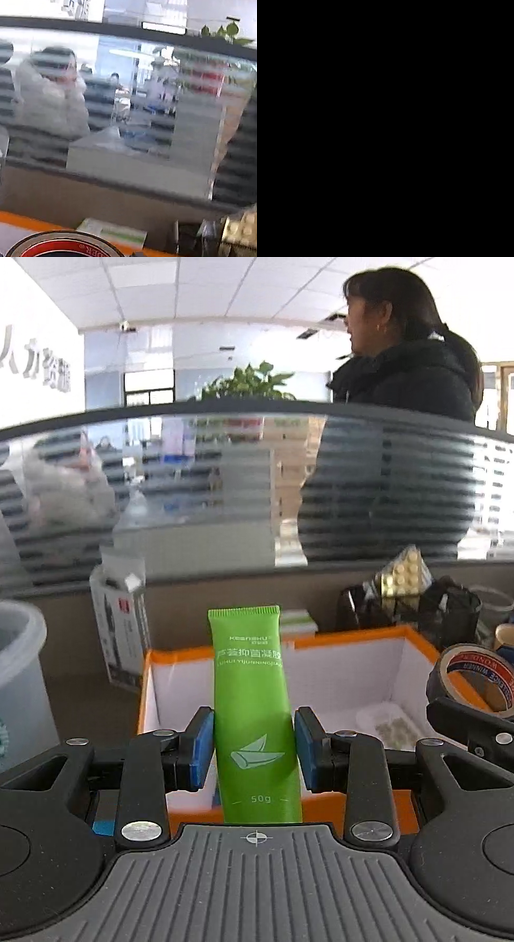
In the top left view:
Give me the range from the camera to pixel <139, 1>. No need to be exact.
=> 478 centimetres
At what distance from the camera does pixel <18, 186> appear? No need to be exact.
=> 53 centimetres
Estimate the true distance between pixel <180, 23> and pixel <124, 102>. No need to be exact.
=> 456 centimetres
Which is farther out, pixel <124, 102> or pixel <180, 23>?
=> Pixel <180, 23>
